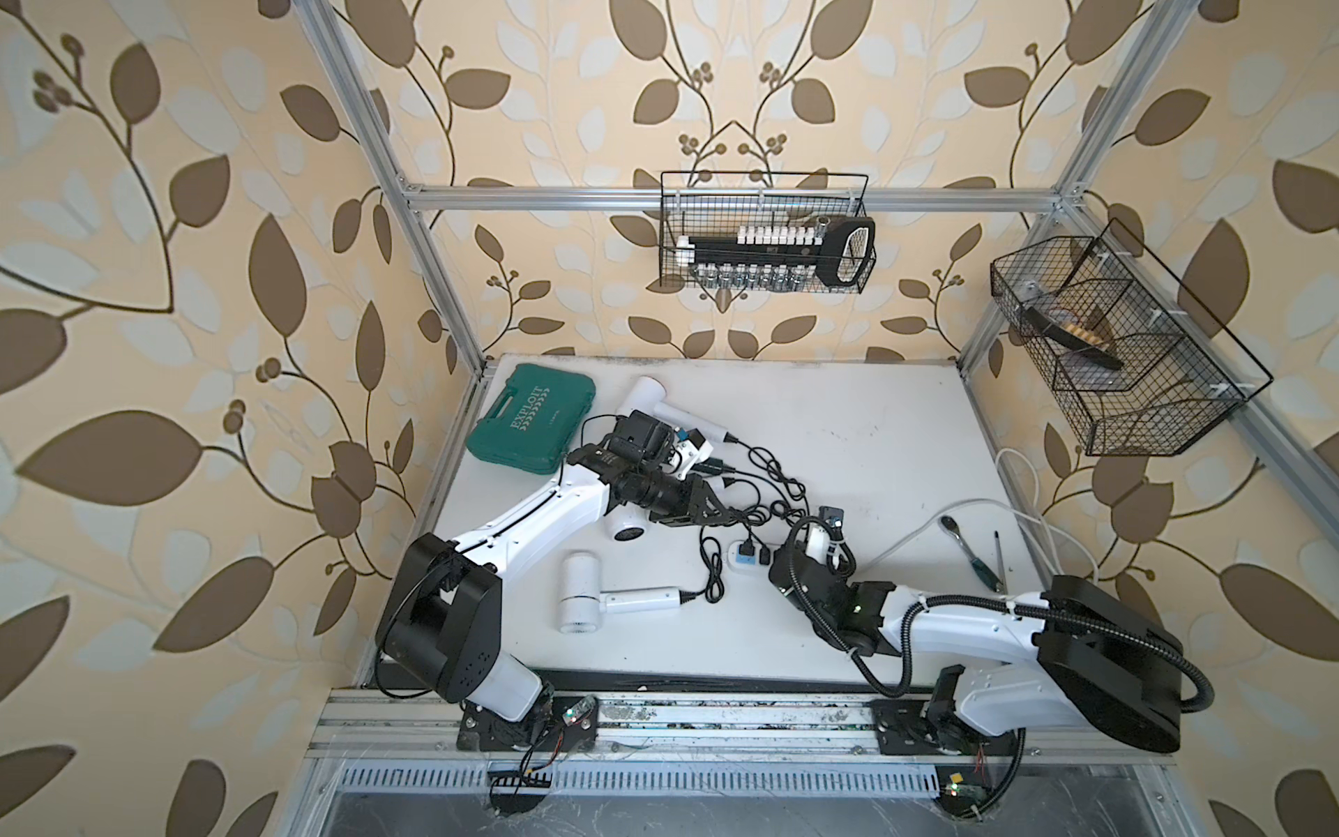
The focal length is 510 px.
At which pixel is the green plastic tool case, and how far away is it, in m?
(531, 420), 1.056 m
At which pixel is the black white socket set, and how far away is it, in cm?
(842, 252), 85.7 cm
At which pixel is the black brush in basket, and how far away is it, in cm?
(1084, 340), 76.2 cm
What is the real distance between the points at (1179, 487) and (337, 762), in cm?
125.7
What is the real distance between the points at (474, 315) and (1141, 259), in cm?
124.9
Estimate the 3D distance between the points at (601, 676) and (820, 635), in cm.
37.3
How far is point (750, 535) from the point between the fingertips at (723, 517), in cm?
9.1
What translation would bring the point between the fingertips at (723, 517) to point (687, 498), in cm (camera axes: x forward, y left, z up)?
-8.1, 5.5, 4.4
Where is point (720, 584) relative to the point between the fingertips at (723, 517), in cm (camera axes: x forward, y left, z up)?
8.2, 0.1, -13.1
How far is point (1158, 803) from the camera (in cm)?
69.3
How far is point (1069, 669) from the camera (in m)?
0.424
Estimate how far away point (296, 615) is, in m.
0.717
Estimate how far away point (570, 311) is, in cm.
115.8
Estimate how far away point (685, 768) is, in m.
0.722
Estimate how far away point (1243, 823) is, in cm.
63.4
